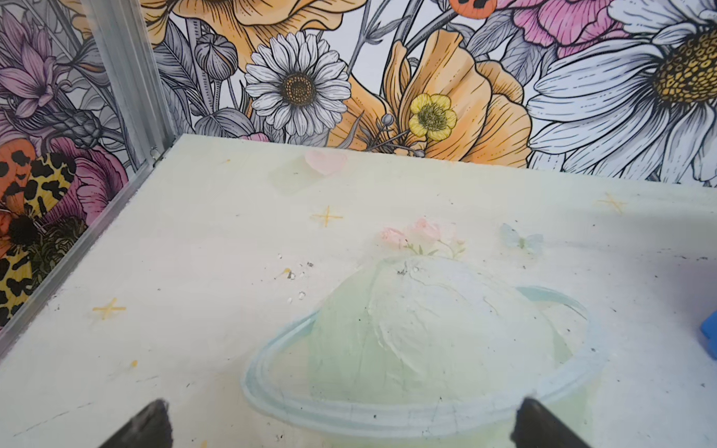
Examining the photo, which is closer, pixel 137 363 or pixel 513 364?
pixel 137 363

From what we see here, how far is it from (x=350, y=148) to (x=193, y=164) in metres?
0.197

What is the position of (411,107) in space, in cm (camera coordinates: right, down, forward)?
(6.5, -13.5, 43.7)

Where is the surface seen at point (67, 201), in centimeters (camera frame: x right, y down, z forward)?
(-29.6, -2.2, 34.6)

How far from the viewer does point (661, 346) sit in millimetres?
282

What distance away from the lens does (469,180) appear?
1.387 ft

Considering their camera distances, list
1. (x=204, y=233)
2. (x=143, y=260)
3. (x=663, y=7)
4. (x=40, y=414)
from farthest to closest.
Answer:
(x=663, y=7)
(x=204, y=233)
(x=143, y=260)
(x=40, y=414)

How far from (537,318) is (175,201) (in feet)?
1.149

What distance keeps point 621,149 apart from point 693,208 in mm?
97

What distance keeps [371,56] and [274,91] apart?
12.5cm

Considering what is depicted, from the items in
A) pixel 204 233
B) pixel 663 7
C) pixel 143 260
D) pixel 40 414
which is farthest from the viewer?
pixel 663 7

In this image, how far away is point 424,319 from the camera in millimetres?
281

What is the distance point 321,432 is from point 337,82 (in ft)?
1.141

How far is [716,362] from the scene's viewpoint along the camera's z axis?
10.87 inches

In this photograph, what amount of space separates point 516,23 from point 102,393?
469 millimetres

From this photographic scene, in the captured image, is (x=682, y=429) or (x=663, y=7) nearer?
(x=682, y=429)

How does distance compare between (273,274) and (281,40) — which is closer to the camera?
(273,274)

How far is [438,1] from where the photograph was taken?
366 millimetres

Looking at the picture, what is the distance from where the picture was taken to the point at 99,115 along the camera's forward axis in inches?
14.92

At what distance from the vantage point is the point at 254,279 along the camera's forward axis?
0.293m

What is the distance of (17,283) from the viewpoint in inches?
11.79

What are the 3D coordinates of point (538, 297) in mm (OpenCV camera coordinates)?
(153, 58, 305)

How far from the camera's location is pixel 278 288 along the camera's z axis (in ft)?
0.947
